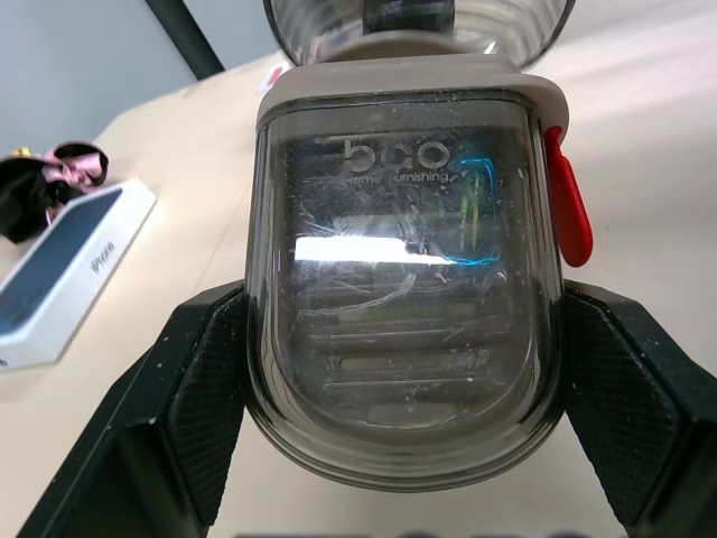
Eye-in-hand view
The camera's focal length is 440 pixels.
[request] Which sits in front relative to the camera, pixel column 288, row 121 or pixel column 132, row 192?
(1) pixel column 288, row 121
(2) pixel column 132, row 192
[reply] 1
[request] What's the distance to pixel column 419, row 365 from the camera position?
(1) 4.4 cm
(2) 8.2 cm
[reply] 2
[request] Need depth of pixel column 379, row 399 from the camera.
(1) 61.9 cm
(2) 31.4 cm
(3) 8.1 cm
(4) 15.9 cm
[reply] 3
